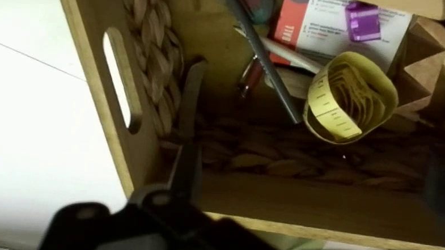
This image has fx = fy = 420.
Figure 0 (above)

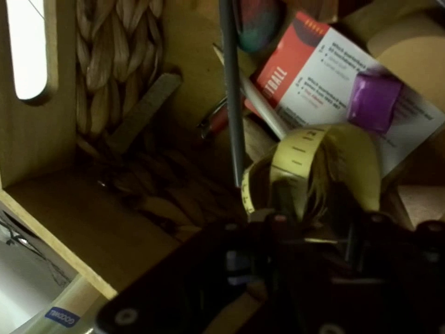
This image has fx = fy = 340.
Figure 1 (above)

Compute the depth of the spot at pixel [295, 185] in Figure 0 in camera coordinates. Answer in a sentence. Looking through the camera, the spot at pixel [295, 185] in Figure 0 is about 0.303 meters away.
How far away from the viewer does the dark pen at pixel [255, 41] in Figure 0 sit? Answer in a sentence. The distance between the lens and the dark pen at pixel [255, 41] in Figure 0 is 0.299 meters.
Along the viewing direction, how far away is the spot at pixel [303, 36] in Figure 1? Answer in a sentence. Along the camera's viewing axis, the spot at pixel [303, 36] in Figure 1 is 0.173 meters out.
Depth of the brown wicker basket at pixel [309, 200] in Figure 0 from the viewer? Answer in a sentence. The distance between the lens and the brown wicker basket at pixel [309, 200] in Figure 0 is 0.288 meters.
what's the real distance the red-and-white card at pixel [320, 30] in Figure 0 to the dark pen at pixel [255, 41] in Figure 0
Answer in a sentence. The red-and-white card at pixel [320, 30] in Figure 0 and the dark pen at pixel [255, 41] in Figure 0 sit about 0.049 meters from each other.
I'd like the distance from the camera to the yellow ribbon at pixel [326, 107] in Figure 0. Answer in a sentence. Along the camera's viewing axis, the yellow ribbon at pixel [326, 107] in Figure 0 is 0.282 meters out.
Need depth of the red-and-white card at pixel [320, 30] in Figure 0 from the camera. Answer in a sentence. The camera sees the red-and-white card at pixel [320, 30] in Figure 0 at a depth of 0.303 meters.
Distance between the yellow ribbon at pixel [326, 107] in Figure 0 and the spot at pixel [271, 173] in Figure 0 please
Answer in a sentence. The estimated distance from the spot at pixel [271, 173] in Figure 0 to the yellow ribbon at pixel [326, 107] in Figure 0 is 0.069 meters.
